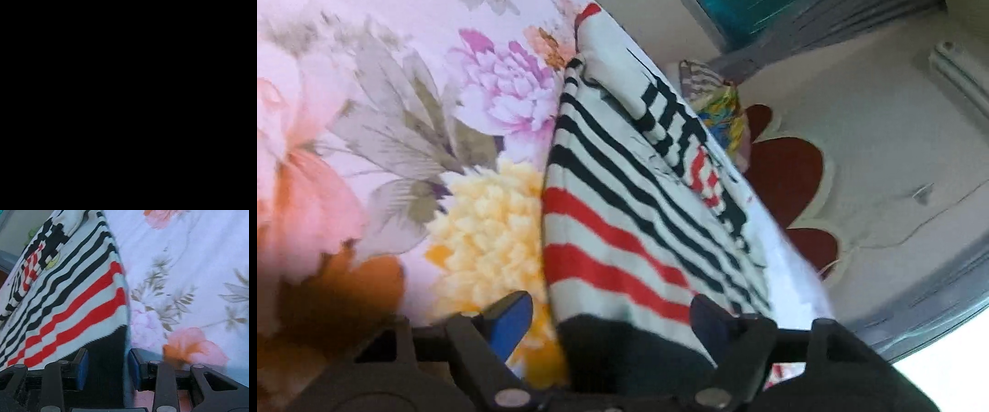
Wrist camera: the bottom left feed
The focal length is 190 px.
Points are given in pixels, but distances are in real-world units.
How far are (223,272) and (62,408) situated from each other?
0.125 meters

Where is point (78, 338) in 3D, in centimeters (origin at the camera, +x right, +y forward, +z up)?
(-4.7, 19.9, -2.9)

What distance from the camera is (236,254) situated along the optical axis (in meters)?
0.120

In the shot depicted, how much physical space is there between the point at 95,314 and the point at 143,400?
10.2 centimetres

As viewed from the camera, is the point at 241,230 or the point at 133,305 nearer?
the point at 241,230

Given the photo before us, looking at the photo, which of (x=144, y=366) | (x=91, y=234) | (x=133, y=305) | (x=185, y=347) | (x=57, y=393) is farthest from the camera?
(x=91, y=234)

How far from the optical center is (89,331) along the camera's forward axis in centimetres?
19.3

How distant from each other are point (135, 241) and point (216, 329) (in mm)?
132

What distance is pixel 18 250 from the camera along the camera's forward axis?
2.105 metres

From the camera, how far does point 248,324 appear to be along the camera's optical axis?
101mm

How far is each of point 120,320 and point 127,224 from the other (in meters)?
0.126

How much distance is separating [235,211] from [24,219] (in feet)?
7.624

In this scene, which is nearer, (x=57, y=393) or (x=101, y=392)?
(x=57, y=393)

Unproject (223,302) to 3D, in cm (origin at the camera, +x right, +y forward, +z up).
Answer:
(6.4, 11.8, 0.5)

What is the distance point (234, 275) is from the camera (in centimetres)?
11.8

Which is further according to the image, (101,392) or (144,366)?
(101,392)

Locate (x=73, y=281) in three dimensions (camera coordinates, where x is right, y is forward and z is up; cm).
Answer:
(-6.6, 25.1, 3.8)

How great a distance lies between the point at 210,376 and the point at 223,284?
0.066 metres

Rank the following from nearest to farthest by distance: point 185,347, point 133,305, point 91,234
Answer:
1. point 185,347
2. point 133,305
3. point 91,234

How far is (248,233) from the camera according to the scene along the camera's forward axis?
0.385 ft

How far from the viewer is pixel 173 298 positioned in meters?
0.147

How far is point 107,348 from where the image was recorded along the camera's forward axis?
16.0 cm

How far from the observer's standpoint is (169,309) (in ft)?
0.480
